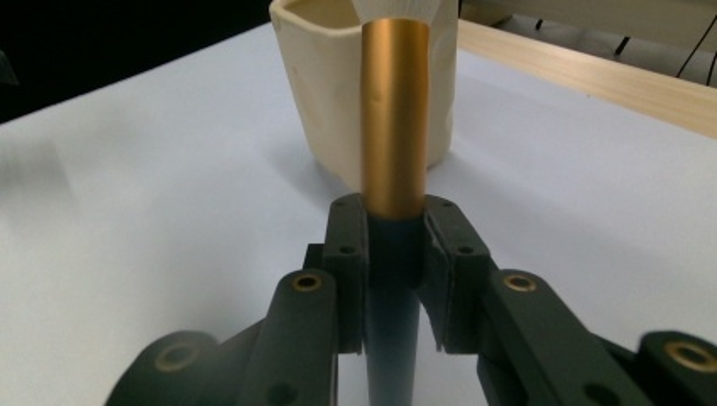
How far from point x=499, y=104 is point x=438, y=83 in inches?
I get 4 inches.
What's the spatial distance between point x=689, y=48 and point x=151, y=127 in inches?
Looks like 55 inches.
the depth at point x=151, y=127 in inches?
Around 14 inches.
